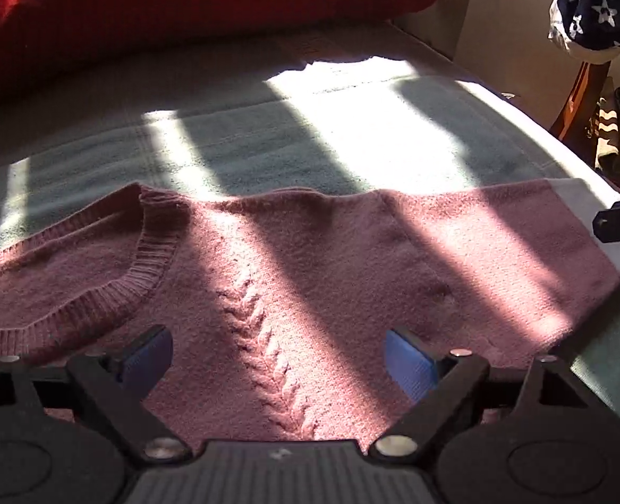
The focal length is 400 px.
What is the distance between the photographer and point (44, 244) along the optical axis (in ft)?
0.706

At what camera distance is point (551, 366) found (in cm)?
8.6

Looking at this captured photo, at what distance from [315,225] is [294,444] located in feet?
0.635

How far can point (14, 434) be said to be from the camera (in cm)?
5.2

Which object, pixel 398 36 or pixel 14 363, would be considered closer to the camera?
pixel 14 363

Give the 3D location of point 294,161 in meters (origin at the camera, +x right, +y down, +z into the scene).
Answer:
(-0.012, -0.072, 0.309)

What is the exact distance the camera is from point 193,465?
0.055m

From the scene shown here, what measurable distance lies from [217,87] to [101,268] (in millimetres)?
242

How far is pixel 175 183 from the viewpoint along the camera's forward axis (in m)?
0.273

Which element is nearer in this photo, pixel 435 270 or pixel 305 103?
pixel 435 270

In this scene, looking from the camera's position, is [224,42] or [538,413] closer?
[538,413]

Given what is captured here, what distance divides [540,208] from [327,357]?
23.7 centimetres

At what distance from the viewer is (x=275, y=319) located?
0.207 meters

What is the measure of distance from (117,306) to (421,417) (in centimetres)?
17.0

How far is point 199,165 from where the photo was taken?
29.1 centimetres

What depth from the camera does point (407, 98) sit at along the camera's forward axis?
1.318 ft

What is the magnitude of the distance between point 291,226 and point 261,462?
195mm

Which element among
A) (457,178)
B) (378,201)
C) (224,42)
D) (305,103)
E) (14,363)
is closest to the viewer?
(14,363)

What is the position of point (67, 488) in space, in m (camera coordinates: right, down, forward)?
(-0.036, 0.036, 0.044)

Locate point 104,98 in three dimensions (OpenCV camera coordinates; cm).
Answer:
(-21.0, -15.9, 34.7)

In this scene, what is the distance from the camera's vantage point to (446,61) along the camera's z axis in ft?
1.734

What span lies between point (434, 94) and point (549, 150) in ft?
0.502

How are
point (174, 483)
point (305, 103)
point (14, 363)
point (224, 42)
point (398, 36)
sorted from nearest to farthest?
1. point (174, 483)
2. point (14, 363)
3. point (305, 103)
4. point (224, 42)
5. point (398, 36)
